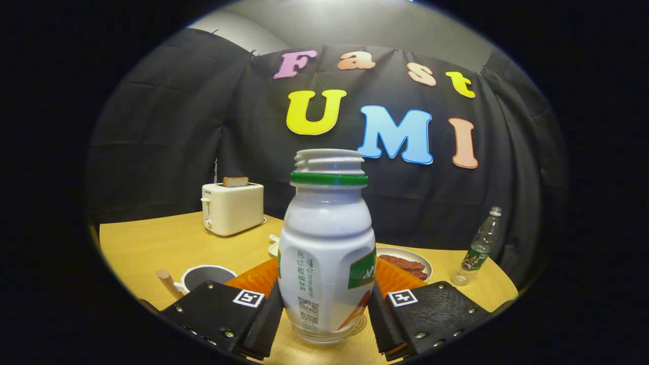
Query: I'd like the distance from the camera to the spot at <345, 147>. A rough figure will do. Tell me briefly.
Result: Roughly 74cm from the viewpoint.
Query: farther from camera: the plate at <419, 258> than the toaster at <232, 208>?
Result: No
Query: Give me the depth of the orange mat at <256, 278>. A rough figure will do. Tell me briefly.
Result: 9cm, roughly.
